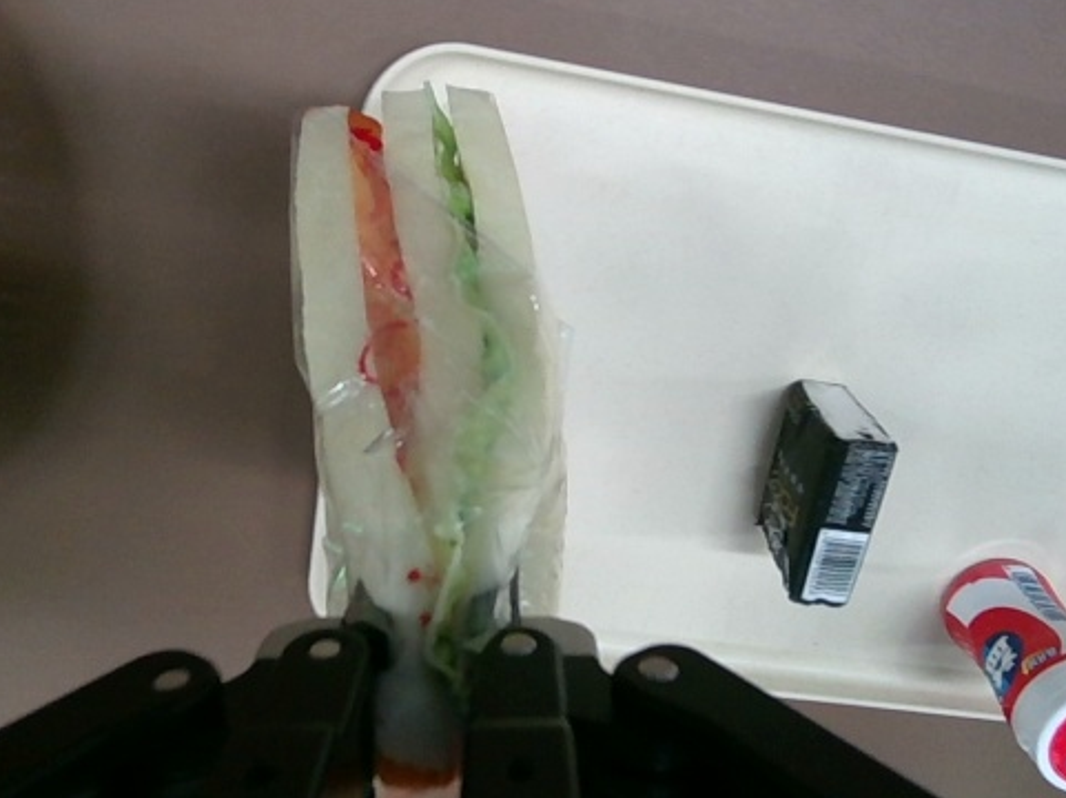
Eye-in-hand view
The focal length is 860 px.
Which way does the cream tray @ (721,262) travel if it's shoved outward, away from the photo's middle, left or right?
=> right
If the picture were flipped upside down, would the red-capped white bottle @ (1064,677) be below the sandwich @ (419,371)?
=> no
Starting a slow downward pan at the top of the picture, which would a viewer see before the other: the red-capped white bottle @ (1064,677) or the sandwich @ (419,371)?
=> the sandwich
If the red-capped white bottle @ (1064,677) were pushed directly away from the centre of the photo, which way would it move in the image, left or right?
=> right
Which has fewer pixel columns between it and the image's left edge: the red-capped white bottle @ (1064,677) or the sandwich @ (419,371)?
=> the sandwich
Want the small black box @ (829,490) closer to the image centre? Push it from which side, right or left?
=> right
